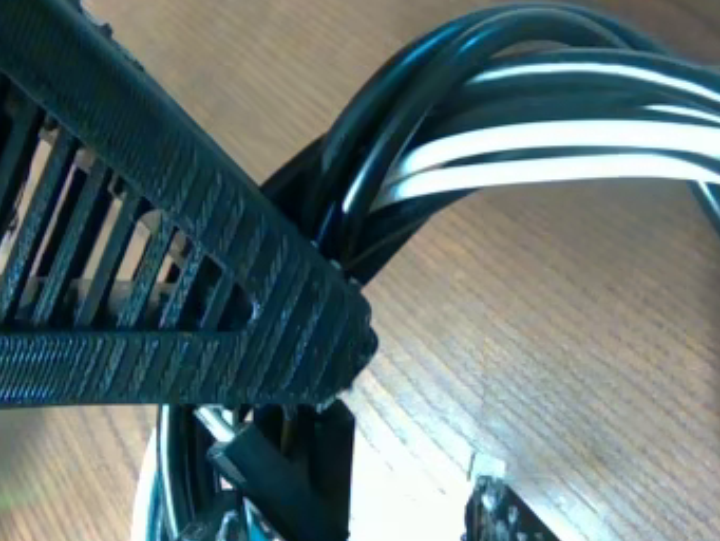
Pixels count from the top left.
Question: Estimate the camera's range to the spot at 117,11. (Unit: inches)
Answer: 16.1in

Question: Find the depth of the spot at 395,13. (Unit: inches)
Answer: 12.0in

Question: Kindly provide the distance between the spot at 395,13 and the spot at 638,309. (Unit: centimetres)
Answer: 16.7cm

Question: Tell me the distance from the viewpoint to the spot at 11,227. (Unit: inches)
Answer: 3.1in

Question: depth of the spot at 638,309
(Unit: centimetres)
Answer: 22.2cm

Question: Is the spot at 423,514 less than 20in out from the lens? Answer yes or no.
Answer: Yes

